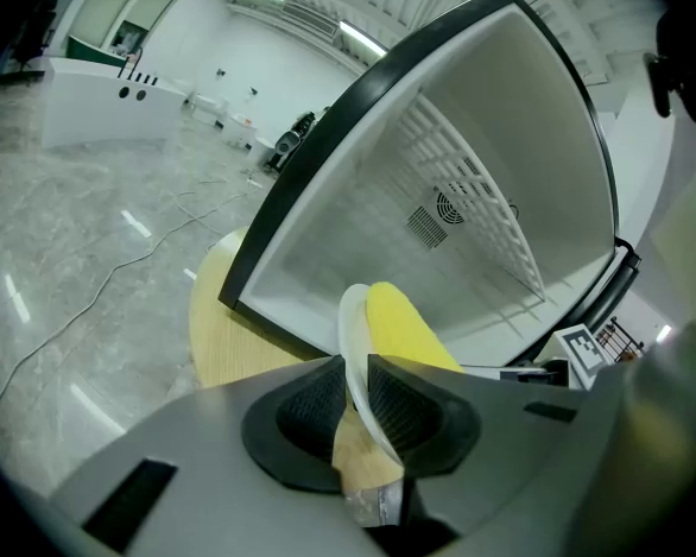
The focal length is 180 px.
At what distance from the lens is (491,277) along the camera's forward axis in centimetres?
33.1

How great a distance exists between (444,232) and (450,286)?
13.6 centimetres

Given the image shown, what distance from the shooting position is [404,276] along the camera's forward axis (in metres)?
0.37

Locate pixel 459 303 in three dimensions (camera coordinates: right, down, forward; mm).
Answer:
(259, 60, 378)

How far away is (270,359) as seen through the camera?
276 millimetres

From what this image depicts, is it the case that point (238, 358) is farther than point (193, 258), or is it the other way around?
point (193, 258)

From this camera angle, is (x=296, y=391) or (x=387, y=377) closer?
(x=296, y=391)

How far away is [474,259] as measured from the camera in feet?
1.10

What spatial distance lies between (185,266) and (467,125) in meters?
1.81

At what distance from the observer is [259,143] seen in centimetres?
265.9

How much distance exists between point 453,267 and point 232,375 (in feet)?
1.45

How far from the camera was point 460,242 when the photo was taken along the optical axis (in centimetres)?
31.8

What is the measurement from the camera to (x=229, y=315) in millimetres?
282

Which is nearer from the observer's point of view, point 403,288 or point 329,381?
point 329,381

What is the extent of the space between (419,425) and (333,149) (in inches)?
7.32

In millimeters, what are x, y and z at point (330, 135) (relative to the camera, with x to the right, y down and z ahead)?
(-15, -114, 120)

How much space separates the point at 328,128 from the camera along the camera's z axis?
0.384 feet

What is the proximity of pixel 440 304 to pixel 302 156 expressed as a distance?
41.2 cm

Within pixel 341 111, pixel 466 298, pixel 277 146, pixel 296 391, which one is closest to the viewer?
pixel 296 391

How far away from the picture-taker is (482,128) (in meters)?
0.21

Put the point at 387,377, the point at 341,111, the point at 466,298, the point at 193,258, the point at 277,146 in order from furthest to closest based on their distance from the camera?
the point at 277,146, the point at 193,258, the point at 466,298, the point at 341,111, the point at 387,377

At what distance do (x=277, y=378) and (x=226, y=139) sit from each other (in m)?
4.56

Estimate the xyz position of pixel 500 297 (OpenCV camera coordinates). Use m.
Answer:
(0.306, 0.041, 0.295)
